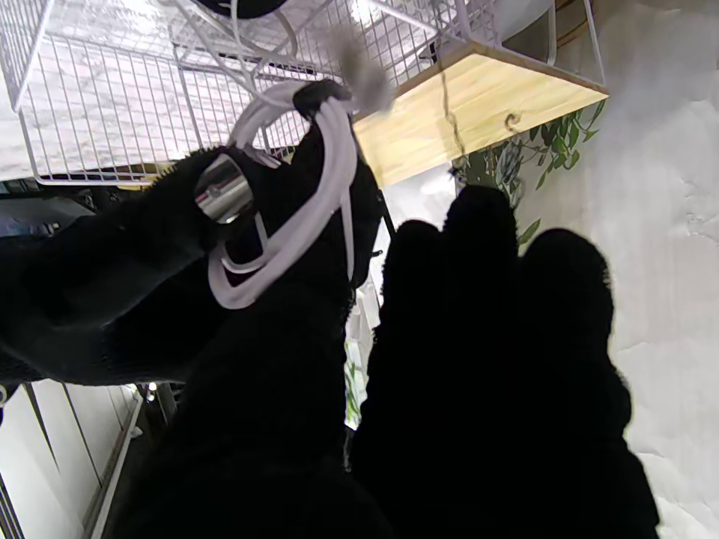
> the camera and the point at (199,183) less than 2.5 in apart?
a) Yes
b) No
b
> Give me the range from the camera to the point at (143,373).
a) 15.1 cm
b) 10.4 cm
a
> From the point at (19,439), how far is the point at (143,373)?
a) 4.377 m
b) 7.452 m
a
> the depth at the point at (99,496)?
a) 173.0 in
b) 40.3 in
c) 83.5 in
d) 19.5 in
a
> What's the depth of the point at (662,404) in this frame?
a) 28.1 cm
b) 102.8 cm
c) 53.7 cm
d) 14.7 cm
c
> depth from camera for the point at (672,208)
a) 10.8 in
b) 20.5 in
b
